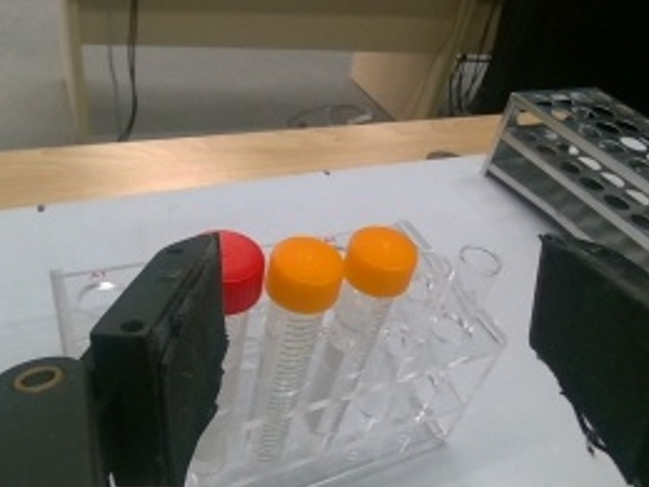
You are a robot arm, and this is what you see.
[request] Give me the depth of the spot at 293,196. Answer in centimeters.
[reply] 38.7 centimeters.
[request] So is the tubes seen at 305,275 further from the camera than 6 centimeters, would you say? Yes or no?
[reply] Yes.
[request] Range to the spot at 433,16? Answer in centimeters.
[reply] 171.5 centimeters.
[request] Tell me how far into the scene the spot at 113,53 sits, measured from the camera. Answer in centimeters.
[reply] 173.6 centimeters.
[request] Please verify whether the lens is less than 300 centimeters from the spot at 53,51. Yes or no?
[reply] Yes.
